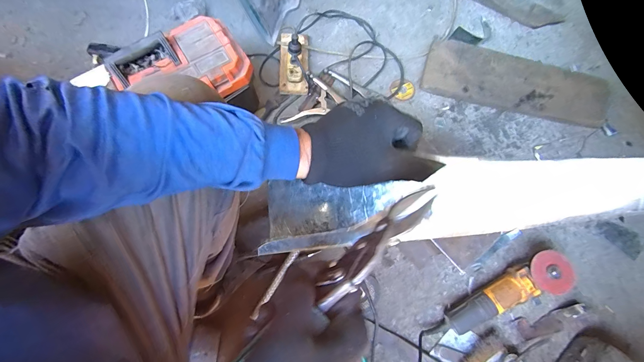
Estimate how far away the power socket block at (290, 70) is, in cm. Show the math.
Edges: (291, 33), (289, 94)
True size ≈ 17.7 cm
Size in the image = sqrt((291 - 289)^2 + (94 - 33)^2) = 61 px
Focal length ≈ 290 px
Distance = focal length * true size / size in the image = 290 * 17.7 / 61 = 84.1 cm
